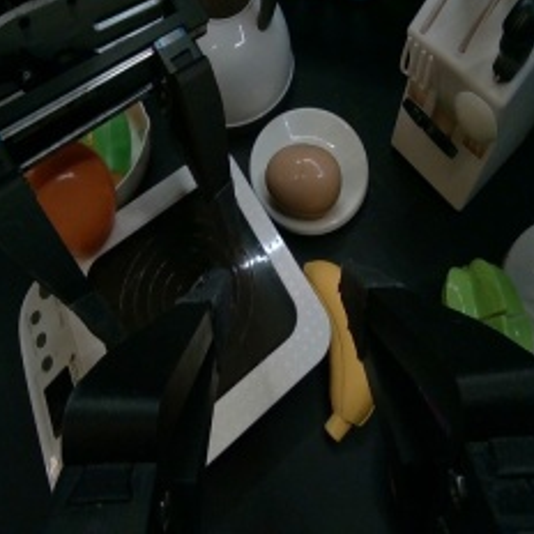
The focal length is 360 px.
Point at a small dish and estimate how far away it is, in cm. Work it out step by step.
Pixel: (353, 171)
Edges: (252, 171), (367, 171)
Size in the image = 367 − 252 = 115 px
Real size ≈ 8.7 cm
Depth = focal length × real size / size in the image = 360 × 8.7 / 115 = 27.2 cm
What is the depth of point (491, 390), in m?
0.071
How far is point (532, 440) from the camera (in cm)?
7.0
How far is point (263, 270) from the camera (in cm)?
23.2
